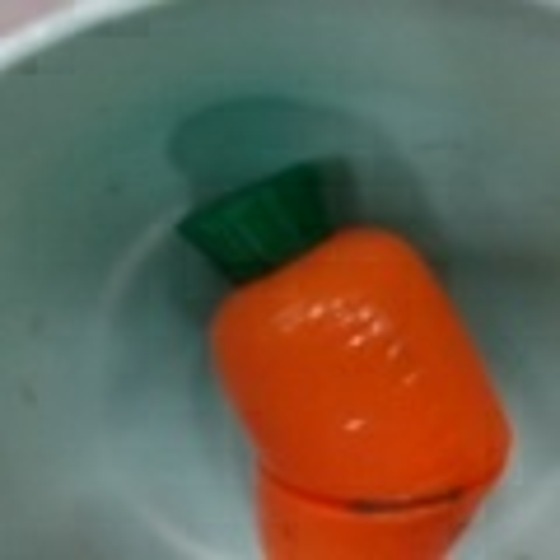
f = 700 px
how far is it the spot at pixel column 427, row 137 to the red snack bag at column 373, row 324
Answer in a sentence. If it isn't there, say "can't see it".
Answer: can't see it
How far would I have to move to get from the carrot at column 357, row 403 to the spot at pixel column 492, row 273 in a straight line? Answer in a sentence. If it isn't there, say "can't see it".
Answer: Going straight from the carrot at column 357, row 403 to the spot at pixel column 492, row 273 covers 4.1 centimetres.
If I drew a straight line from the spot at pixel column 35, row 338 to the pale bowl at column 81, row 291, how long would it be? Answer in a sentence. If it isn't there, say "can't see it".
Answer: The pale bowl at column 81, row 291 lies at a distance from the spot at pixel column 35, row 338 of about 1.0 centimetres.
